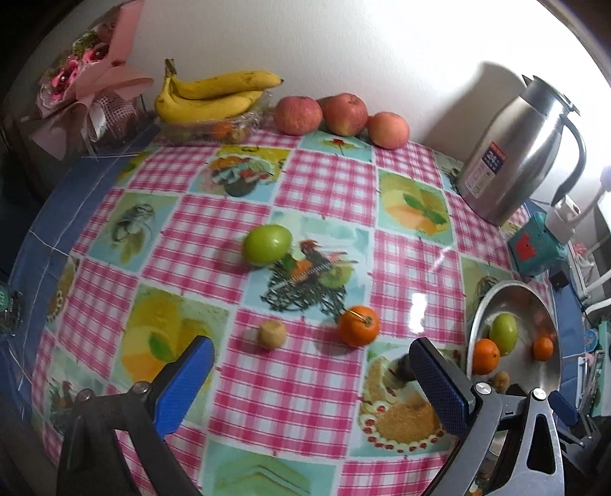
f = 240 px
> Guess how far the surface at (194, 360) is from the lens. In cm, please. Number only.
8.7
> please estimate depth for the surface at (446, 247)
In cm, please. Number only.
26.9
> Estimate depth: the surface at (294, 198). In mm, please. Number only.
276
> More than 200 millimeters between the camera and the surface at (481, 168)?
Yes
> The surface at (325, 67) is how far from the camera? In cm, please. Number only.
29.5
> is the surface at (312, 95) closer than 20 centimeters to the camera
No
